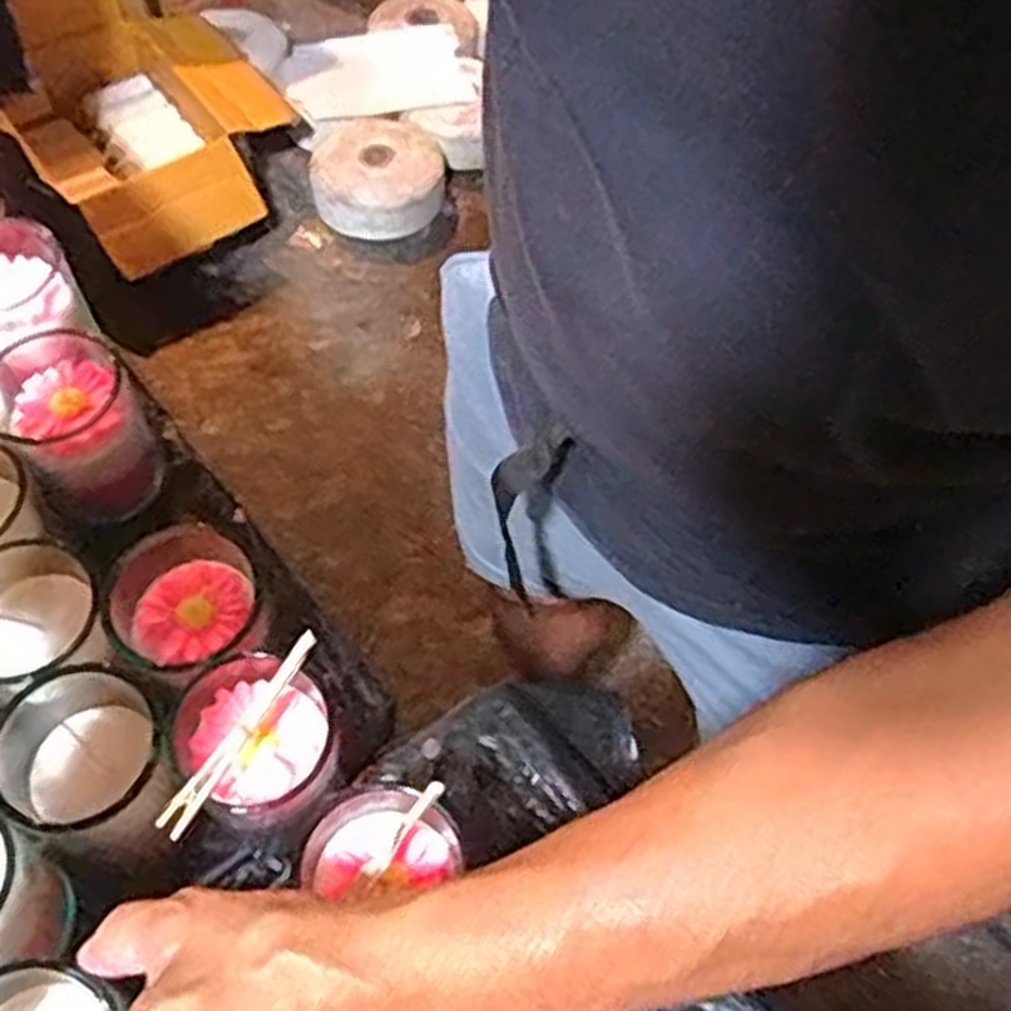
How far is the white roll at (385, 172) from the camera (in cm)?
171.3
